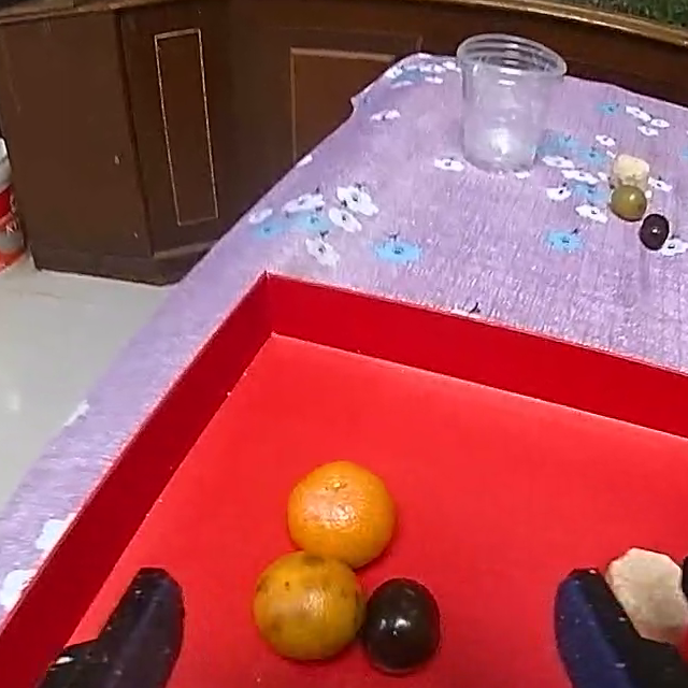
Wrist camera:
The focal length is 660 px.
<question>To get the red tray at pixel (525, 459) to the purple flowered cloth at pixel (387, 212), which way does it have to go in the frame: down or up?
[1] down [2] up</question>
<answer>[2]</answer>
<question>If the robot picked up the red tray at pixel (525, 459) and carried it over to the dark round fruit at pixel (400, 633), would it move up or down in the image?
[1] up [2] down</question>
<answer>[2]</answer>
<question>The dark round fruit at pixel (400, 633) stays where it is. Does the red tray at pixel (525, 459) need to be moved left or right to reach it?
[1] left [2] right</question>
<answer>[1]</answer>
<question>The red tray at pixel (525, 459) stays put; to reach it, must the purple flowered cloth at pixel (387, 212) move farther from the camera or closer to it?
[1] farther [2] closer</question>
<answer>[2]</answer>
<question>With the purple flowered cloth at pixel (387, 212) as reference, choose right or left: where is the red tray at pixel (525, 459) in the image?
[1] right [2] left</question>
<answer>[1]</answer>
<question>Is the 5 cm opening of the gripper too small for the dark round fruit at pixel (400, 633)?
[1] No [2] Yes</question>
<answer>[1]</answer>
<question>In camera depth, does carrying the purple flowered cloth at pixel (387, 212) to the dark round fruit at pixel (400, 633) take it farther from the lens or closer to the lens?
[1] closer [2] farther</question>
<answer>[1]</answer>
